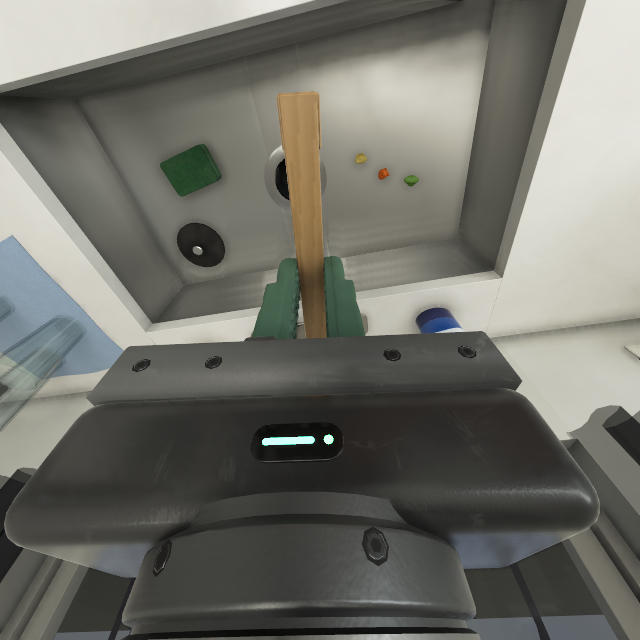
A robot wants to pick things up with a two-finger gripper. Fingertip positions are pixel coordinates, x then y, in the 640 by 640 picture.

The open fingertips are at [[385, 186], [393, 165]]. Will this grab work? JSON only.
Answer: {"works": false, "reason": "slips"}

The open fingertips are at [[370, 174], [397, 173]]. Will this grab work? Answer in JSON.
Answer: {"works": true}

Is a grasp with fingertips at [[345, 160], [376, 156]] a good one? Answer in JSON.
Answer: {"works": true}

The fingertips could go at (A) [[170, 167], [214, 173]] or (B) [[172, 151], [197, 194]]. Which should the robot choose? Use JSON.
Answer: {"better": "B", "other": "too_narrow"}

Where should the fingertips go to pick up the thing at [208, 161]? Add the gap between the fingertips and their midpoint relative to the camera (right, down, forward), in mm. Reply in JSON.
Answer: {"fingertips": [[179, 146], [206, 191]], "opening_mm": 86, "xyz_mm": [-258, -306, 527]}

